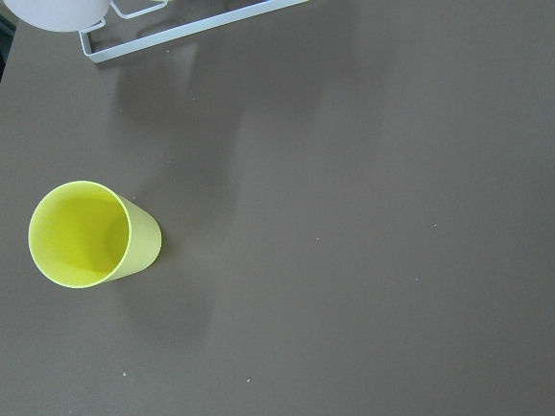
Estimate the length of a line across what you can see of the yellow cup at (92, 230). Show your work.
Real size ≈ 9.0 cm
Edge pixels: (29, 249), (150, 214)
Apparent size = √((150 - 29)² + (249 - 214)²) = 126 px
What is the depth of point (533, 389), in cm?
36.2
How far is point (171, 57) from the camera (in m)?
0.406
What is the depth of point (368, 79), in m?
0.393
